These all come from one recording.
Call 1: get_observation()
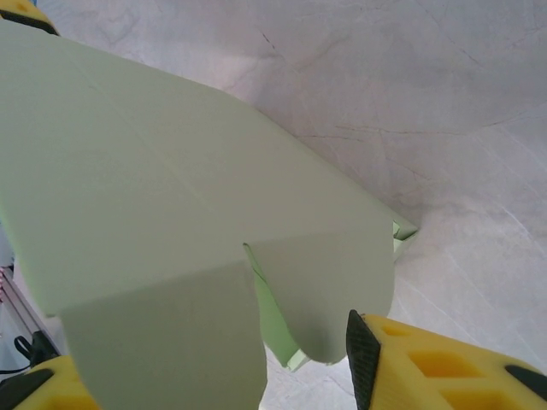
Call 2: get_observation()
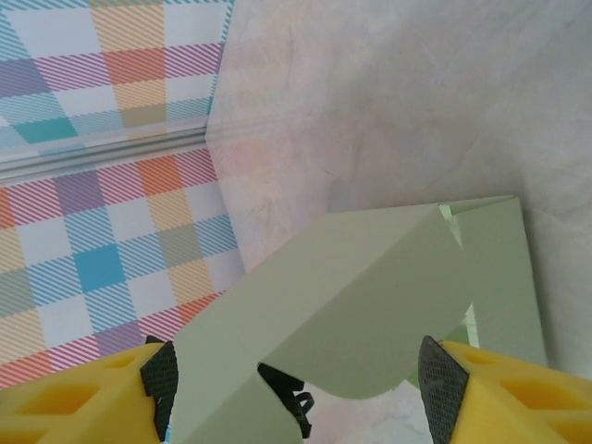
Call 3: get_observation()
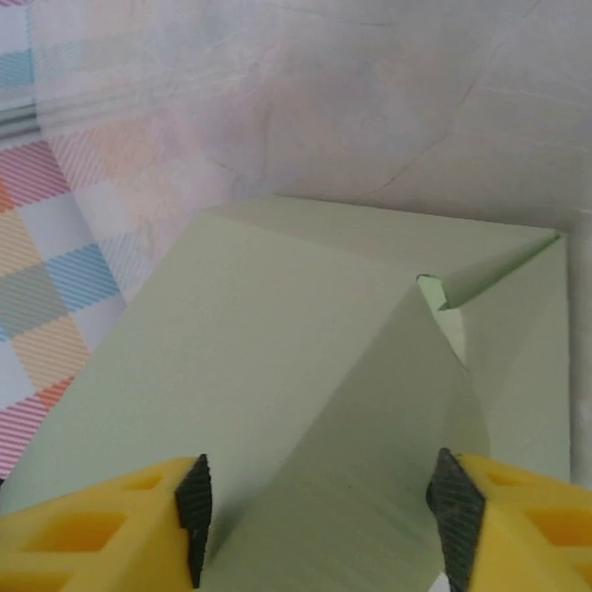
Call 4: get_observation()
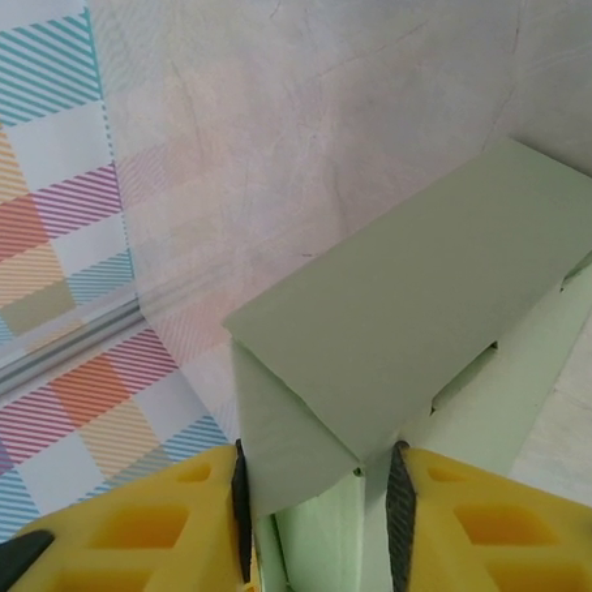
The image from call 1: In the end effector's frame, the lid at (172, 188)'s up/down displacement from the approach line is 3.9 centimeters up.
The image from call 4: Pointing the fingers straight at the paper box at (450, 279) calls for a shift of 2.7 centimeters right and 2.5 centimeters up.
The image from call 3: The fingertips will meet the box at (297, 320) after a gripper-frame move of 0.6 centimeters left, 1.2 centimeters up and 4.1 centimeters forward.
